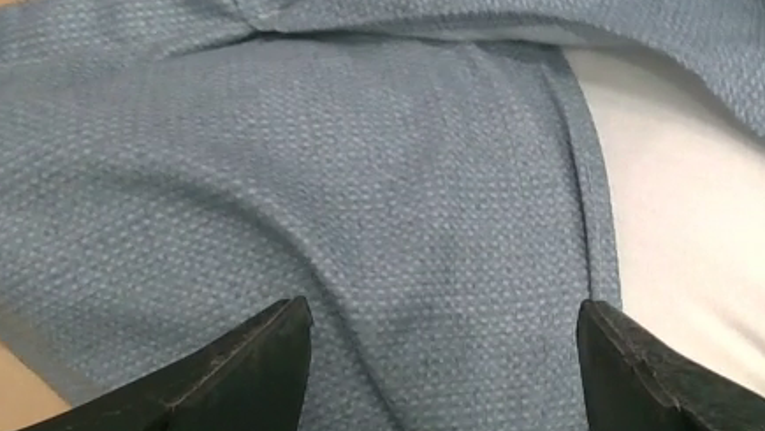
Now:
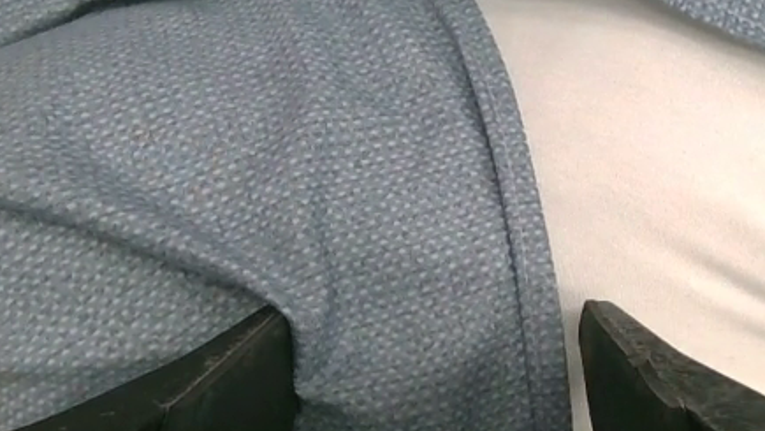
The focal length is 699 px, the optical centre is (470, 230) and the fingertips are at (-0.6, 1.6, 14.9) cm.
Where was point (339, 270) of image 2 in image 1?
[455, 287]
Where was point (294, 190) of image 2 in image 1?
[428, 215]
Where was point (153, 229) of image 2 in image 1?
[300, 222]
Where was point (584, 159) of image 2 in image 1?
[657, 233]
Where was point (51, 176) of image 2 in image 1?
[237, 165]
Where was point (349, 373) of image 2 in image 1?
[458, 377]
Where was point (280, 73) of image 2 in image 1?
[422, 121]
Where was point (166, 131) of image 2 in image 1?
[328, 148]
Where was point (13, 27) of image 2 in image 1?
[196, 40]
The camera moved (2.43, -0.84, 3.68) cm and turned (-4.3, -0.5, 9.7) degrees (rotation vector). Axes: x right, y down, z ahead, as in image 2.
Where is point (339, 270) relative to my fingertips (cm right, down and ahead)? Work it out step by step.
In image 1: (455, 287)
Lens distortion: small
Without the rotation = (455, 287) rotated by (4.3, 0.5, -9.7) degrees = (466, 236)
Parallax in x = 466 - 339 = 127 px
Pixels from centre = 466 - 470 = -4 px
Depth = (focal length × move right - pixels from centre × move ahead) / parallax = (699 × 2.43 - (-4) × 3.68) / 127 = (1698.57 - (-14.72)) / 127 = 1713.29 / 127 = 13.5 cm
Right of the camera = (x - centre x) × depth / focal length = (339 - 470) × 13.5 / 699 = -2.5 cm
Down from the camera = (y - centre y) × depth / focal length = (270 - 230) × 13.5 / 699 = 0.8 cm
From the fingertips = (right, down, depth) - fingertips = (-2.5, 0.8, 13.5) - (-0.6, 1.6, 14.9) = (-1.9, -0.8, -1.4) cm
Would closing now pinch that exact spot? maybe
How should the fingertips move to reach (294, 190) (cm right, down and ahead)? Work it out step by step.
In image 1: (428, 215)
Lens distortion: small
Without the rotation = (428, 215) rotated by (4.3, 0.5, -9.7) degrees = (428, 169)
Parallax in x = 428 - 294 = 134 px
Pixels from centre = 428 - 470 = -42 px
Depth = (focal length × move right - pixels from centre × move ahead) / parallax = (699 × 2.43 - (-42) × 3.68) / 134 = (1698.57 - (-154.56)) / 134 = 1853.13 / 134 = 13.8 cm
Right of the camera = (x - centre x) × depth / focal length = (294 - 470) × 13.8 / 699 = -3.5 cm
Down from the camera = (y - centre y) × depth / focal length = (190 - 230) × 13.8 / 699 = -0.8 cm
From the fingertips = (right, down, depth) - fingertips = (-3.5, -0.8, 13.8) - (-0.6, 1.6, 14.9) = (-2.9, -2.4, -1.1) cm
Would closing now pinch that exact spot? no
